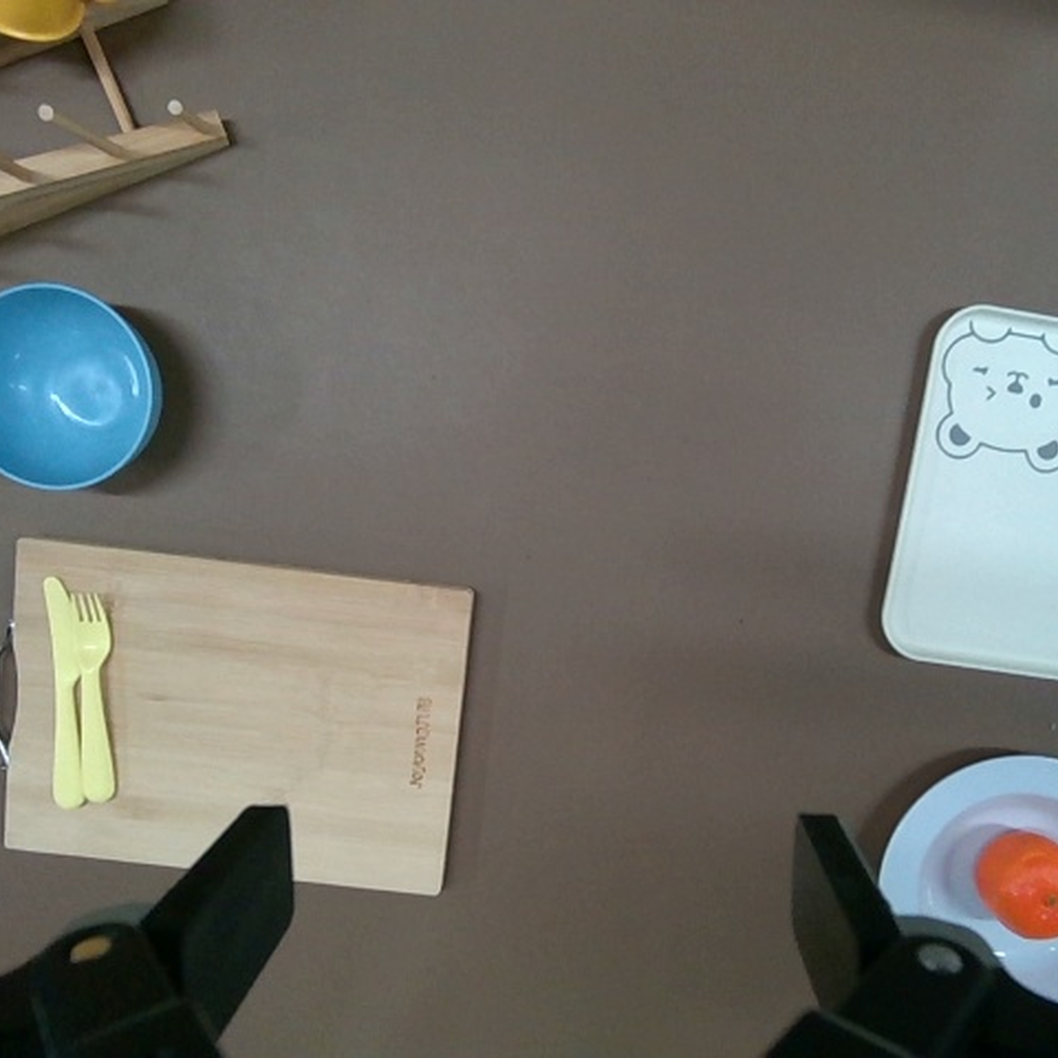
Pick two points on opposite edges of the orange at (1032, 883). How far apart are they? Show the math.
True span ≈ 7.3 cm
Edge pixels: (1010, 929), (1053, 843)
Apparent span = √((1053 − 1010)² + (929 − 843)²) = 96 px
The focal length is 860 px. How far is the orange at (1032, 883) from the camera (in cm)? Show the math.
Distance = focal length × true span ÷ apparent span = 860 × 7.3 ÷ 96 = 65.4 cm
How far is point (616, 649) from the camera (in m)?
0.646
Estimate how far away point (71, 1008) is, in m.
0.092
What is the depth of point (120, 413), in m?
0.598
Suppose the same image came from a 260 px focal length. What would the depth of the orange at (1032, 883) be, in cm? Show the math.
Distance = focal length × true span ÷ apparent span = 260 × 7.3 ÷ 96 = 19.8 cm
